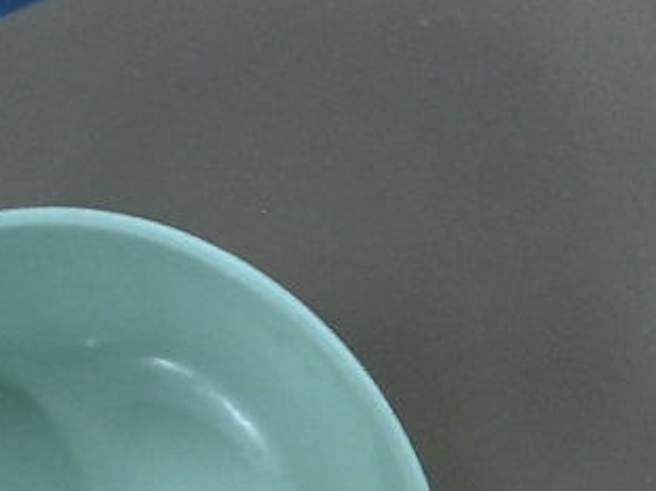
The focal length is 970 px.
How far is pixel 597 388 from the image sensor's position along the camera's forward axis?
0.671ft

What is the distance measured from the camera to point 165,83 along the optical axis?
21.7 cm

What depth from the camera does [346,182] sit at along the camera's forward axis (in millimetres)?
212

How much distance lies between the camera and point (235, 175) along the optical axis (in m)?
0.21

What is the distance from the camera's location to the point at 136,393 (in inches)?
8.01

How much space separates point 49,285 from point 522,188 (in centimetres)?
9.8

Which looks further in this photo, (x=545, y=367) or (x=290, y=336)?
(x=545, y=367)

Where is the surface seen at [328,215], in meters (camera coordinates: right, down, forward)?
(0.000, -0.006, 0.212)

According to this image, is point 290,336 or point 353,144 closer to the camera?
point 290,336

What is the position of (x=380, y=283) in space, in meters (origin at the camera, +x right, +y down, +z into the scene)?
(0.011, 0.008, 0.210)

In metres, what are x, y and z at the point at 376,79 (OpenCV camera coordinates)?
(0.010, -0.035, 0.211)

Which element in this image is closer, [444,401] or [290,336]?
[290,336]

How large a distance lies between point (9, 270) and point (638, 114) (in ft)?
0.42

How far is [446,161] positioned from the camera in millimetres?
209

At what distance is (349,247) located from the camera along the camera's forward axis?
0.21 meters

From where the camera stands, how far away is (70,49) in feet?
0.72

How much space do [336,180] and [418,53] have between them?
0.03m

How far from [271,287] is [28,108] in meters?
0.09

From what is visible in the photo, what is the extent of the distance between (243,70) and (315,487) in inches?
3.58

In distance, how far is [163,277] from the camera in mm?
172

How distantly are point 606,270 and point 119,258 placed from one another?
100 mm
